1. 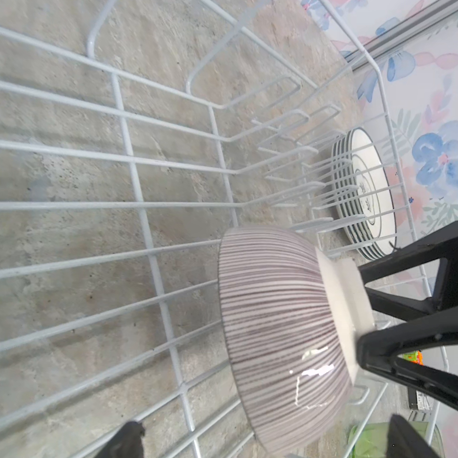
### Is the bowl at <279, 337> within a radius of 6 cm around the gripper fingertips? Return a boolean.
True

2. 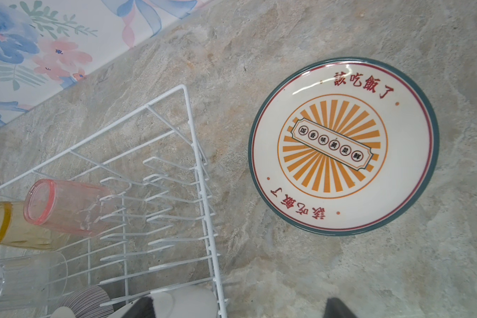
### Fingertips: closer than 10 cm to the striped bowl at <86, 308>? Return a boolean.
False

